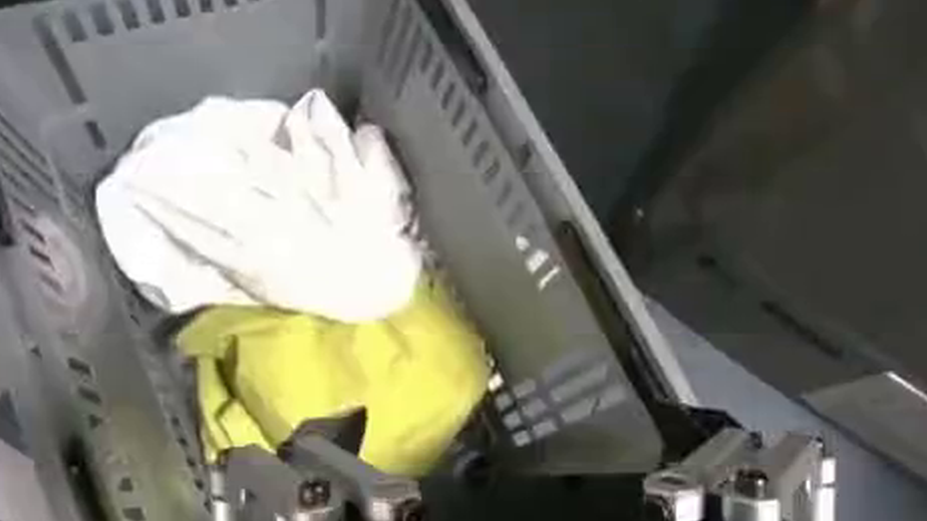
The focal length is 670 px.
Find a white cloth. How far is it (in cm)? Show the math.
Position in the image: (255, 213)
Edge pixels: (100, 224), (408, 200)
Apparent size = √((408 − 100)² + (224 − 200)²) = 309 px
Real size ≈ 23.2 cm
Distance from the camera = focal length × real size ÷ apparent size = 670 × 23.2 ÷ 309 = 50.3 cm
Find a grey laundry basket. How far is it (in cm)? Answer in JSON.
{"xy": [69, 33], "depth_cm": 41.7}
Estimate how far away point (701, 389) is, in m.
0.63
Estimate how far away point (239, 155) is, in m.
0.51
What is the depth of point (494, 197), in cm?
47.5
